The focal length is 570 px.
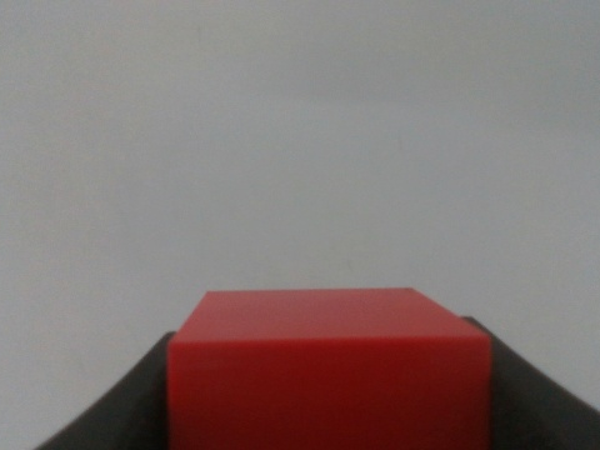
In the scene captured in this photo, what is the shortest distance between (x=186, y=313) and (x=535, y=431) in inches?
7.61

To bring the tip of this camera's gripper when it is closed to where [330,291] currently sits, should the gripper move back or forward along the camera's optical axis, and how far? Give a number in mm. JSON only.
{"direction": "forward", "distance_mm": 95}

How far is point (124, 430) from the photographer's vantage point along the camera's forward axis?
0.080 meters

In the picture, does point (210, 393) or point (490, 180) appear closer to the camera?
point (210, 393)

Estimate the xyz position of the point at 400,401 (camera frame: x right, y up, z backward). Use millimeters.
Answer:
(18, -32, -102)

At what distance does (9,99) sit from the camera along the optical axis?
0.822 ft

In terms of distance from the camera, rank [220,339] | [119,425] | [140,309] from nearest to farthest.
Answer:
1. [119,425]
2. [220,339]
3. [140,309]

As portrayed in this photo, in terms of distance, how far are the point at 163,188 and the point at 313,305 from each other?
120mm

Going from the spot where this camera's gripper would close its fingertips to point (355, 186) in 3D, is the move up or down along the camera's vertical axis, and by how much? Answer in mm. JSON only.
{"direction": "up", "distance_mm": 49}

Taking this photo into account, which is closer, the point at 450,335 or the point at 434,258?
the point at 450,335

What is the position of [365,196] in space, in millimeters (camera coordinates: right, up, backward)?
(31, 13, -264)

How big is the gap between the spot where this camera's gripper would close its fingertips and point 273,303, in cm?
5.7

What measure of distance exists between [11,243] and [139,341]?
7.0cm

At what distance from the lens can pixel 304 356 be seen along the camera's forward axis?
0.101 metres

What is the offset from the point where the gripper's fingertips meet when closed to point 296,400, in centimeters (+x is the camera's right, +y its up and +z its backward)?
(-0.6, 0.0, 1.9)

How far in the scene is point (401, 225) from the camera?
265 mm

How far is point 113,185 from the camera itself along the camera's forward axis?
0.831 ft

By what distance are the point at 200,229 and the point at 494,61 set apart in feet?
0.524

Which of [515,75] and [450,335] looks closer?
[450,335]

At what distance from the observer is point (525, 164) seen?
0.883ft

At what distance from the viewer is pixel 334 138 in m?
0.264

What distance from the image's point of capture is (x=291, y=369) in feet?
0.332

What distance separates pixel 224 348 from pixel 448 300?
0.182 m

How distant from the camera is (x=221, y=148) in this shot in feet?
0.847

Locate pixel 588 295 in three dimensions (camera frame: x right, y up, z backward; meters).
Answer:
(0.134, -0.033, -0.263)

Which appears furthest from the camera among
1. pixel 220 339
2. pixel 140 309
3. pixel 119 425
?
pixel 140 309

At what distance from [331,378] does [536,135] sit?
21.2 cm
